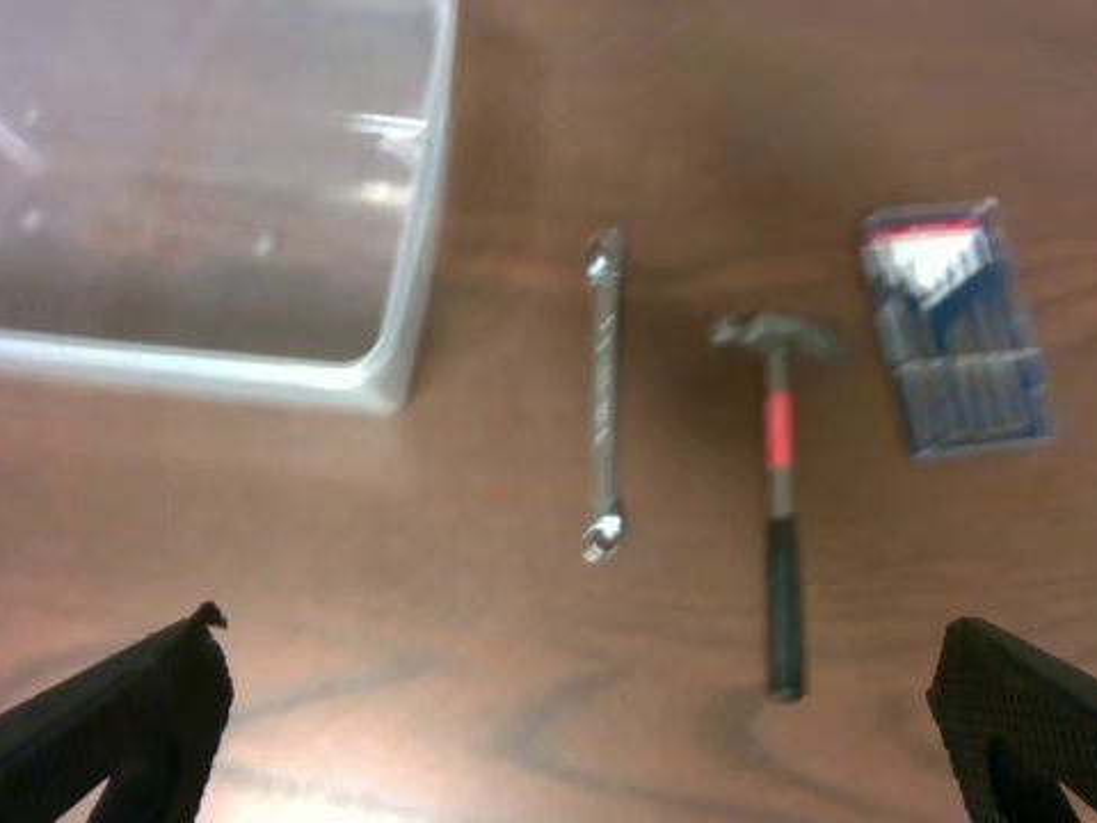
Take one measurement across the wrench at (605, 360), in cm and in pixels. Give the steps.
True span ≈ 16.9 cm
Edges: (605, 232), (605, 558)
Apparent span = 558 − 232 = 326 px
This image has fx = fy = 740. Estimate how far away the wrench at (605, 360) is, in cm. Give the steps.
Depth = focal length × true span / apparent span = 740 × 16.9 / 326 = 38.4 cm
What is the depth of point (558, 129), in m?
0.407
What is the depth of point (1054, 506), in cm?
36.7
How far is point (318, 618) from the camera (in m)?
0.336
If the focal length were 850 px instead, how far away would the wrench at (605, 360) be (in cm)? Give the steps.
Depth = focal length × true span / apparent span = 850 × 16.9 / 326 = 44.1 cm
